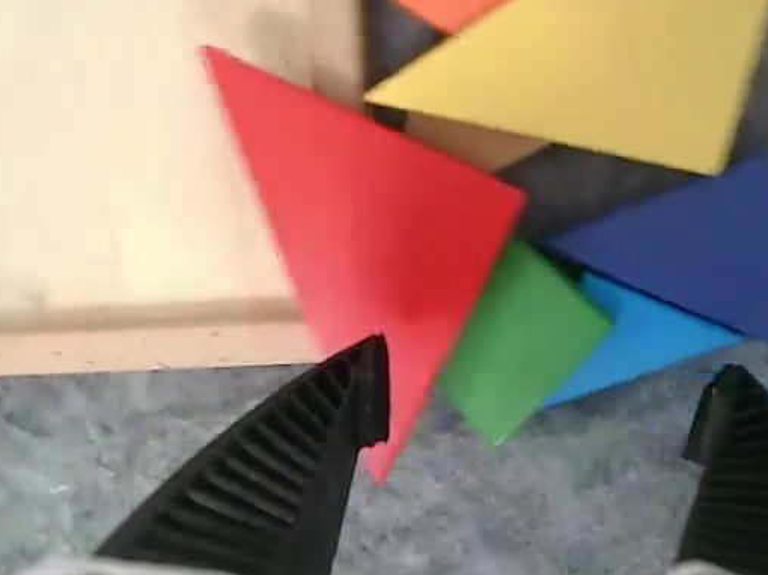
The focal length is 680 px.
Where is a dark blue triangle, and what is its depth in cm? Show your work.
Position in the image: (710, 253)
Endpoints: (693, 313), (756, 159)
Apparent span = sqrt((756 - 693)^2 + (313 - 159)^2) = 166 px
Physical span ≈ 3.4 cm
Depth = focal length * physical span / apparent span = 680 * 3.4 / 166 = 13.9 cm
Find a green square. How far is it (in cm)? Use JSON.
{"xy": [521, 336], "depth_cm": 14.7}
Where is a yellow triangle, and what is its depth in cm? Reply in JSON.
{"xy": [634, 42], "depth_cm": 13.3}
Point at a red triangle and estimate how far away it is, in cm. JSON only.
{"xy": [378, 231], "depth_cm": 14.1}
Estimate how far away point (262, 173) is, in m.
0.142
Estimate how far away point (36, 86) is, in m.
0.159
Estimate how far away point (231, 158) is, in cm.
15.6
